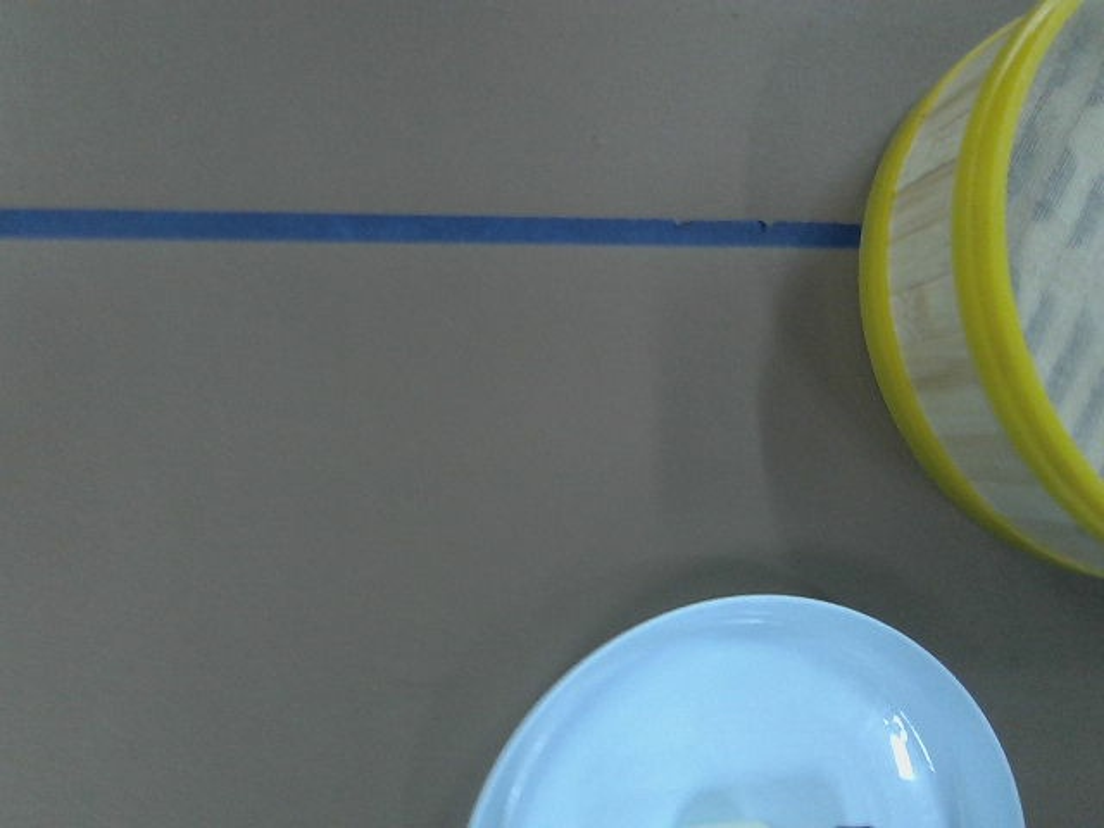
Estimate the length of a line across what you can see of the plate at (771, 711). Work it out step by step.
True size ≈ 14.6 cm
Edges: (532, 711), (980, 711)
Size in the image = 980 − 532 = 448 px
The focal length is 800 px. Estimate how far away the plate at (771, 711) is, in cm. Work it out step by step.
Depth = focal length × true size / size in the image = 800 × 14.6 / 448 = 26.1 cm
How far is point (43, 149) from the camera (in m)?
0.255
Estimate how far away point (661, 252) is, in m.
0.280
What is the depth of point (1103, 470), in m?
0.270
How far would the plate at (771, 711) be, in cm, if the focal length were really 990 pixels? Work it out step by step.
Depth = focal length × true size / size in the image = 990 × 14.6 / 448 = 32.3 cm
